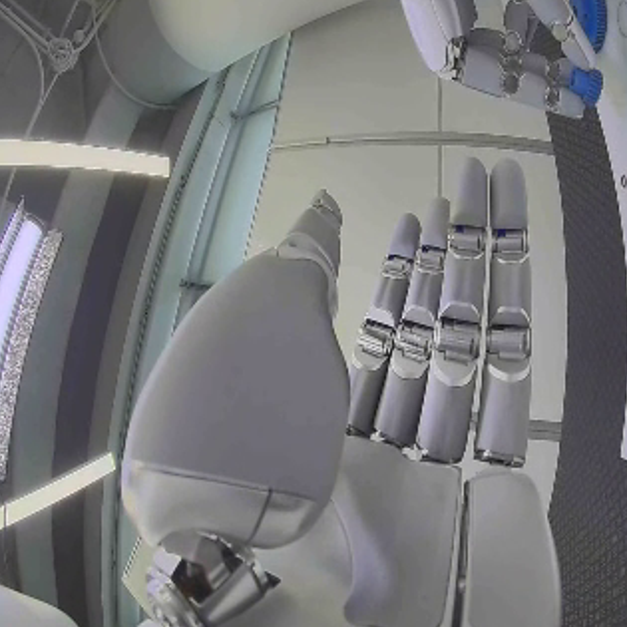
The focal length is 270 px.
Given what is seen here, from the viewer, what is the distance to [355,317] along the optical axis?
39.77 inches

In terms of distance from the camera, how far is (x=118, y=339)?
1420 millimetres

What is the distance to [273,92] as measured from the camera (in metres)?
1.666

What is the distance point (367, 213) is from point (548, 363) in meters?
0.814

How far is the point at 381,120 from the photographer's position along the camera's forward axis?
41.60 inches

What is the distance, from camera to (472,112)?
881 mm

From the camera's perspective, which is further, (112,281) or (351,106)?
(112,281)

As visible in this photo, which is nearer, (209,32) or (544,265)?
(544,265)

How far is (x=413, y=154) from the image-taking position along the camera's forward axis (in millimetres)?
985

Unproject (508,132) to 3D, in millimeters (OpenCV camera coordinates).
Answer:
(790, -569, 817)

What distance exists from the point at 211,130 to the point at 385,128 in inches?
49.65

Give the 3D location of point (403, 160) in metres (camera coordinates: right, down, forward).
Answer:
(0.370, -0.501, 1.003)

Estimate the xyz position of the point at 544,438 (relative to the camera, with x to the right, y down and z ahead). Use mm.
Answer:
(743, 347, 659)

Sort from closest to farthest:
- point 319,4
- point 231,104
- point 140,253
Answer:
point 319,4 → point 140,253 → point 231,104

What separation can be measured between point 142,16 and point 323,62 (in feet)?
3.260

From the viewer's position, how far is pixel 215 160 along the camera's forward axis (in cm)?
178.0

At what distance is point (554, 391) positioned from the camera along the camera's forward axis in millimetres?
675

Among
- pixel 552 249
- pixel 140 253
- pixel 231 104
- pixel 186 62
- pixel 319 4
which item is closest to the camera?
pixel 552 249

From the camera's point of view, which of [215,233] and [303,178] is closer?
[303,178]

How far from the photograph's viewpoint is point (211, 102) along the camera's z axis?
1564mm

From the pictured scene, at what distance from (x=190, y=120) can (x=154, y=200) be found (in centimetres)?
47.3

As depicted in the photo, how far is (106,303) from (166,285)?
41.3cm

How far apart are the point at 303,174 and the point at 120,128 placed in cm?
123.6
